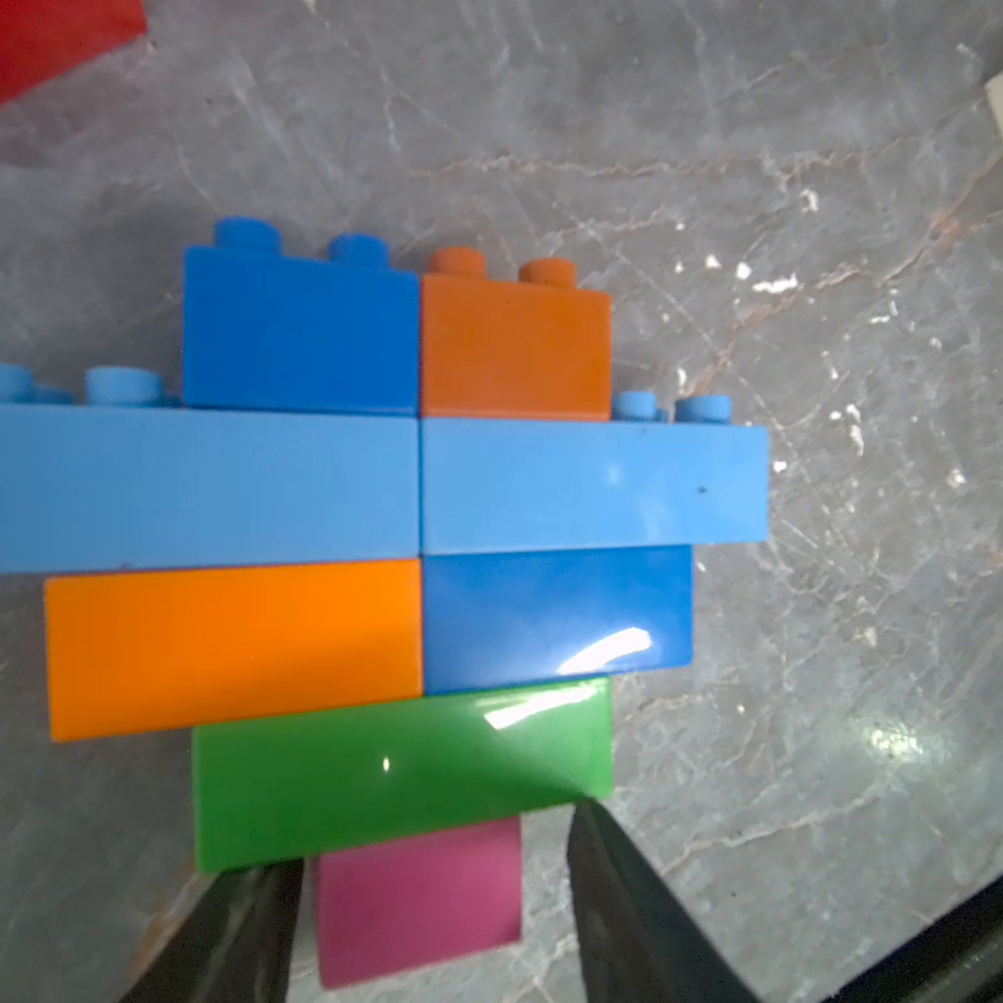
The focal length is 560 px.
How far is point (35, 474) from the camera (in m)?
0.07
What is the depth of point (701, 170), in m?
0.13
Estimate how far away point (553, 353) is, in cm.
8.6
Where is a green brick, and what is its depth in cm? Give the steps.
Location: (344, 778)
Opposite edges: (195, 801), (612, 741)
Size in pixels = √((612 − 195)² + (801 − 741)²) = 421 px
Real size ≈ 6.2 cm
Depth = focal length × real size / size in pixels = 560 × 6.2 / 421 = 8.2 cm
